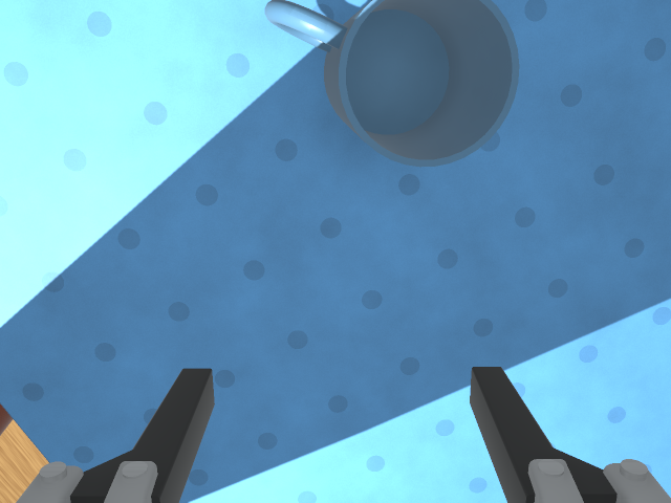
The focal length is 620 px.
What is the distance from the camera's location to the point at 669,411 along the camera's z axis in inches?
17.23

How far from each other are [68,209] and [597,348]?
1.153 feet

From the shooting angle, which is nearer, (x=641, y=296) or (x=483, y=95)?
(x=483, y=95)

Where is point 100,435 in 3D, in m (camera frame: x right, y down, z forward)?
(-0.156, 0.122, 0.410)

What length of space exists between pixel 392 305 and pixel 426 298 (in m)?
0.022

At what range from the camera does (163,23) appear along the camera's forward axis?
342mm

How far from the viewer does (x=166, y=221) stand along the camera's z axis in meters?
0.373

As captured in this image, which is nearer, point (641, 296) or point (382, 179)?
point (382, 179)

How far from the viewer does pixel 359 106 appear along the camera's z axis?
14.10 inches

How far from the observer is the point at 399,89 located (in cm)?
35.7

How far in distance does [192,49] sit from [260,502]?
30.3 centimetres

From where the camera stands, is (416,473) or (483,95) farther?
(416,473)

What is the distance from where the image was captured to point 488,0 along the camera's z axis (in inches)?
9.74

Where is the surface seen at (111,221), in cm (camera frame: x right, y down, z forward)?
(-13.4, -1.8, 37.1)

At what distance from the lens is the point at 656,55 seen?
36.6 cm

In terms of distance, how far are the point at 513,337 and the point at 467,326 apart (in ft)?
0.109

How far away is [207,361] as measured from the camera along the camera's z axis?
0.401 meters
